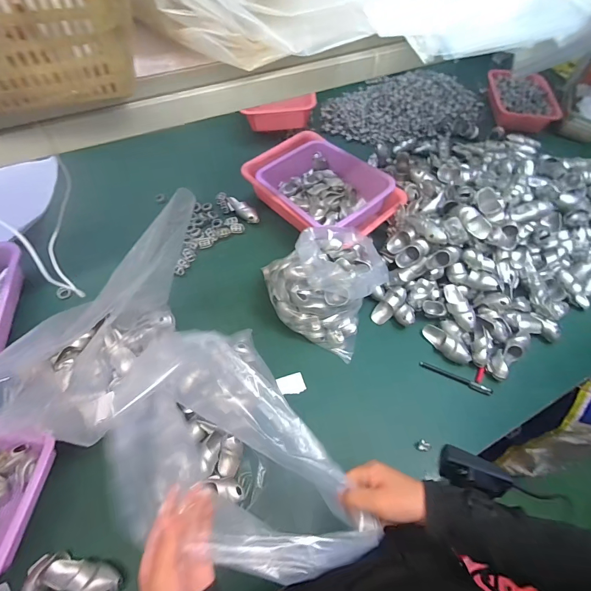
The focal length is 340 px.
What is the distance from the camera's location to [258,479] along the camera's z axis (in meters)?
0.570

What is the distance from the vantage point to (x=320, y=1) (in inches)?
15.48

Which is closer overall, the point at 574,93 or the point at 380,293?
the point at 380,293

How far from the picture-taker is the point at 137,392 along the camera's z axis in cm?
56.5

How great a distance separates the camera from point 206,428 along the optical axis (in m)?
0.582

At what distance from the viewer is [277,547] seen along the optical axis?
0.327 meters

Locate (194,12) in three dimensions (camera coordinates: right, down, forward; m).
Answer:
(-0.094, -0.263, 0.321)

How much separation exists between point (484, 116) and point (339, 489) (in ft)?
4.172

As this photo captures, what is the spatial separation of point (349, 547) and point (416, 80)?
4.075 ft

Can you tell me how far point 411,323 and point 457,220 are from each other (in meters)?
0.230

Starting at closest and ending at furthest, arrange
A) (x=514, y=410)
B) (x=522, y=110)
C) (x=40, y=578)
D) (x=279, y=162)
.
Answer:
(x=40, y=578)
(x=514, y=410)
(x=279, y=162)
(x=522, y=110)

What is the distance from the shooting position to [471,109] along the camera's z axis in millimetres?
1144

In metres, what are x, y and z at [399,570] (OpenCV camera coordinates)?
(0.118, 0.315, 0.395)

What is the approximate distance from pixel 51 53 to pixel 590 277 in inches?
39.79

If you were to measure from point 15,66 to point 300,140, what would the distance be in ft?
2.366

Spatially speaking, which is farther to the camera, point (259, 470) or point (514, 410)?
point (514, 410)

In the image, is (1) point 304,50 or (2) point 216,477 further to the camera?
(2) point 216,477

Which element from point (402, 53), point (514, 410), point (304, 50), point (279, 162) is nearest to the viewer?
point (304, 50)

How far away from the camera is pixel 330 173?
0.889 m

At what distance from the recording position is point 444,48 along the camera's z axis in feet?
1.395

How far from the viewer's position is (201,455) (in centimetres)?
56.2

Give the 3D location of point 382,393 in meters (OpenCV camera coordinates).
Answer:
(0.188, 0.212, 0.744)

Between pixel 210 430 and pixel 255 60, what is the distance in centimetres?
53.5
